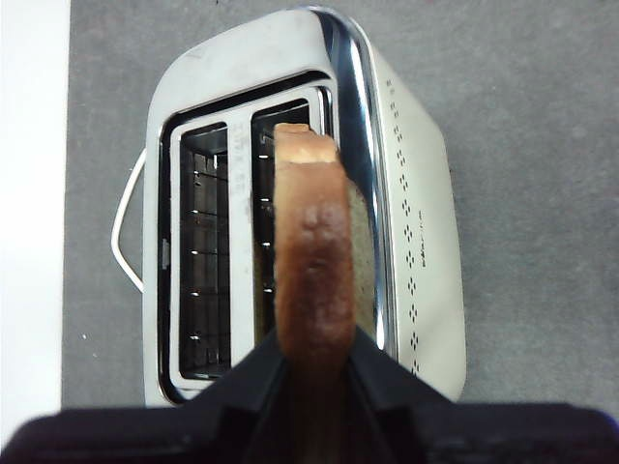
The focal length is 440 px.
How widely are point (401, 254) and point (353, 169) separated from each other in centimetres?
4.7

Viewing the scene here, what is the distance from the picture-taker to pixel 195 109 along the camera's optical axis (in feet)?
0.846

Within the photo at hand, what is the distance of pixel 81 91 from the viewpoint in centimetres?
62.2

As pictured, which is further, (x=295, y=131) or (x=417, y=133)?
(x=417, y=133)

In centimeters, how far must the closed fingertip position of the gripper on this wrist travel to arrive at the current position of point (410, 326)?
9.5

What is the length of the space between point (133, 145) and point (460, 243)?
41.9cm

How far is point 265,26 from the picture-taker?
23.8 centimetres

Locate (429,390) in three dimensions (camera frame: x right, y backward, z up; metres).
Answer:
(0.022, -0.084, -0.030)

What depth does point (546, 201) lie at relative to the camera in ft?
1.061

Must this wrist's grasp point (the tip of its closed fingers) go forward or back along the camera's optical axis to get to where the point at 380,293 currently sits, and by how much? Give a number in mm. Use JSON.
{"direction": "forward", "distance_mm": 58}

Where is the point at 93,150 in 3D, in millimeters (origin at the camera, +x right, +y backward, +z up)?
(-302, -596, 111)

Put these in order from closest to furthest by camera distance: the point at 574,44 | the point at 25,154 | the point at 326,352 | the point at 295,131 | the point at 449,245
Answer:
the point at 326,352
the point at 295,131
the point at 449,245
the point at 574,44
the point at 25,154

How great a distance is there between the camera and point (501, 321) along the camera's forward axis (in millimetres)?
331

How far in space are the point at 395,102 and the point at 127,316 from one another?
0.440 meters

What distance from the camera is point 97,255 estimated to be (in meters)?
0.575

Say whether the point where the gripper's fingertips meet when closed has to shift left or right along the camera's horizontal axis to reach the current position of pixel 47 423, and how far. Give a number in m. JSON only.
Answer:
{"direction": "left", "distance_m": 0.034}

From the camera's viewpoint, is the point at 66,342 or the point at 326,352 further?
the point at 66,342

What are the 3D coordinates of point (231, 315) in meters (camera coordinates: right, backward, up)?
(-0.045, -0.231, -0.044)

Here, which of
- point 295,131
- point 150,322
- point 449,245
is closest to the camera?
point 295,131

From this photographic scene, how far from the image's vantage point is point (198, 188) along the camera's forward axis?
0.906 feet

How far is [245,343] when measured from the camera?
22.4 cm

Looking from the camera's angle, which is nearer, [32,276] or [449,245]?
[449,245]

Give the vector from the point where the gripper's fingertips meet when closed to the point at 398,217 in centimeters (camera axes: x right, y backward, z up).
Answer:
(4.0, -8.1, 3.4)

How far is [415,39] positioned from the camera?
1.271 ft

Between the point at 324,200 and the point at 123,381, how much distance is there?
1.731ft

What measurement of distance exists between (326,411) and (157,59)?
1.830ft

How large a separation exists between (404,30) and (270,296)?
288 mm
